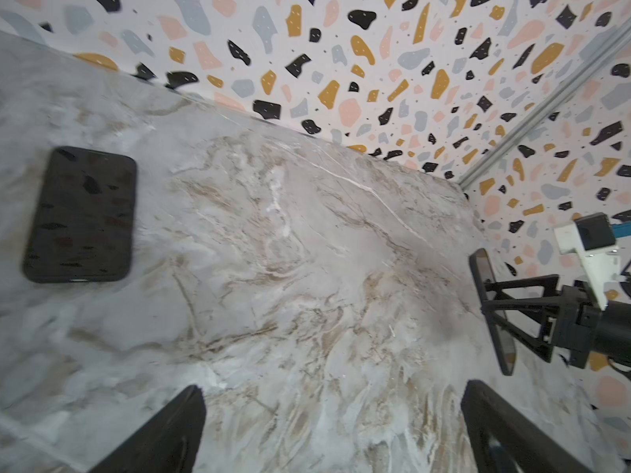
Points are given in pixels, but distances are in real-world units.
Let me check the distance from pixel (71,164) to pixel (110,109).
About 11.7cm.

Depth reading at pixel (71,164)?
About 30.2cm.

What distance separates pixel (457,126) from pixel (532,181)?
About 26.1cm.

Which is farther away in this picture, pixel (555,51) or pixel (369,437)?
Pixel (555,51).

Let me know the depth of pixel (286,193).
About 44.4cm.

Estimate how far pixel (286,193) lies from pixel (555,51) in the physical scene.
About 67.2cm.

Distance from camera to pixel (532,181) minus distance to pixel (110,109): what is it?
About 32.3cm.

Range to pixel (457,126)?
About 68.6cm.

